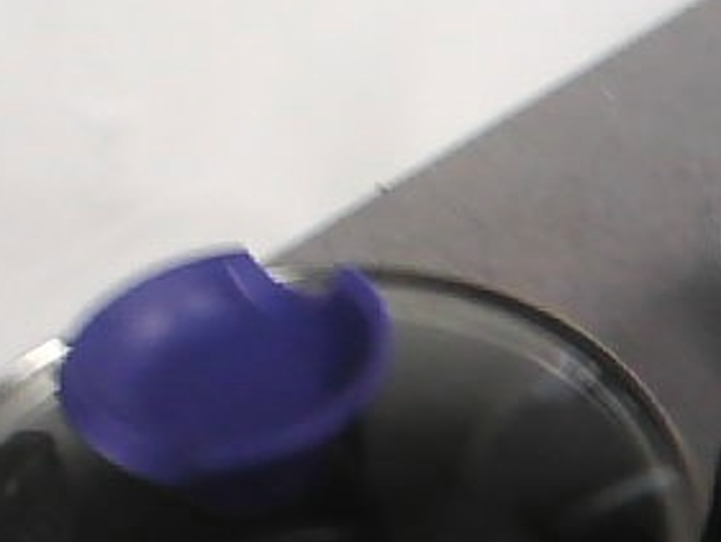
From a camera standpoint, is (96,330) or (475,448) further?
(475,448)

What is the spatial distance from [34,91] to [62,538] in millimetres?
395

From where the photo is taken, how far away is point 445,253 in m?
0.58

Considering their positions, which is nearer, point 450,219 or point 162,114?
point 162,114

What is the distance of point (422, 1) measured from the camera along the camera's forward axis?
59.8 cm

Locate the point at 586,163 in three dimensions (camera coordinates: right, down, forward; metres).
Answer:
(0.113, -0.054, 0.629)

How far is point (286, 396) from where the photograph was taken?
9.25 inches

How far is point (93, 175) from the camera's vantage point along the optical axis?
511mm

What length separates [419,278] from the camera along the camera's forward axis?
31.7 cm

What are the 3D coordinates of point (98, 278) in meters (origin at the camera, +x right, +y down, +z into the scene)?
(-0.109, 0.003, 0.535)

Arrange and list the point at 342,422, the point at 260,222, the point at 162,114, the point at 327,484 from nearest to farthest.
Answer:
the point at 342,422, the point at 327,484, the point at 162,114, the point at 260,222

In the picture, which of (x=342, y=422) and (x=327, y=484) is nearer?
(x=342, y=422)

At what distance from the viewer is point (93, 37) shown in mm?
486

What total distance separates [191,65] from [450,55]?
158 mm

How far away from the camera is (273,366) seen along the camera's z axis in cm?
24.0

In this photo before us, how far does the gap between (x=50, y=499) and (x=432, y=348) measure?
20.0cm

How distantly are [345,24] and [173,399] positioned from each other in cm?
36.4

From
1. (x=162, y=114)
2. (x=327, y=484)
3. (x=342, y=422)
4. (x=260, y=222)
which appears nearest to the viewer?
(x=342, y=422)

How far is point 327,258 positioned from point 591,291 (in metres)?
0.12

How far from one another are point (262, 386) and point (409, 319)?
0.08m

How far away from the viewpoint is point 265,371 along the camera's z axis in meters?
0.24

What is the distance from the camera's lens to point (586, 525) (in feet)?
0.82

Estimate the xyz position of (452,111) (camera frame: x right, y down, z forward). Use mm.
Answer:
(48, -82, 646)
